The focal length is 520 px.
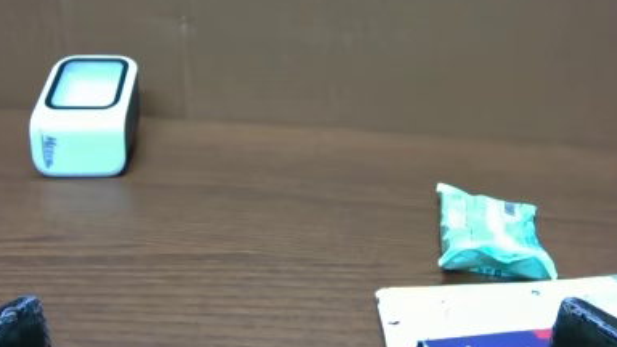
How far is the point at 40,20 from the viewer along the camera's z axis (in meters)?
0.604

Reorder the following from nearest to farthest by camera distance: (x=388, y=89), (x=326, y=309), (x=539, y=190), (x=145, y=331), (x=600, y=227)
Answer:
(x=145, y=331) < (x=326, y=309) < (x=600, y=227) < (x=539, y=190) < (x=388, y=89)

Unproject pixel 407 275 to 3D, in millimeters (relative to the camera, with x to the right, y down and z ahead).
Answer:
(75, 76, 403)

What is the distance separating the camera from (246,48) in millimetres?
603

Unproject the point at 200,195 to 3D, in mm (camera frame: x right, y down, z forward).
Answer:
(-102, 20, 490)

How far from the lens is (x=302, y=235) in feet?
1.449

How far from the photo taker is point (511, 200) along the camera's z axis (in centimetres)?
50.8

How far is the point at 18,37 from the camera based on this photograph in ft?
2.026

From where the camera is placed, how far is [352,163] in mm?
560

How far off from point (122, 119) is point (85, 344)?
23.2 centimetres

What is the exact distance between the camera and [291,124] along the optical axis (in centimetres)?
64.3

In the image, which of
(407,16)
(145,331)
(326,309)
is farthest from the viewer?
(407,16)

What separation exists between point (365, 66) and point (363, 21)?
5.3cm

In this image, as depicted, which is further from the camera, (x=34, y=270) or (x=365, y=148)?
(x=365, y=148)

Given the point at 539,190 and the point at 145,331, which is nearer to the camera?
the point at 145,331

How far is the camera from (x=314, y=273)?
399 millimetres

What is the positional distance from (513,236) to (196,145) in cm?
33.9

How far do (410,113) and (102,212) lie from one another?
0.364 metres

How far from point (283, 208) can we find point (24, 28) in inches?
15.93

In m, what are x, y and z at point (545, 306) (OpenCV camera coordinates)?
(0.149, 0.083, 0.337)

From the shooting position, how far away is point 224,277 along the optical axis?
0.392 meters

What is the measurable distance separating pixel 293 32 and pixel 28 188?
1.051 feet

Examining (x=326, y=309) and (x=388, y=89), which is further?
(x=388, y=89)
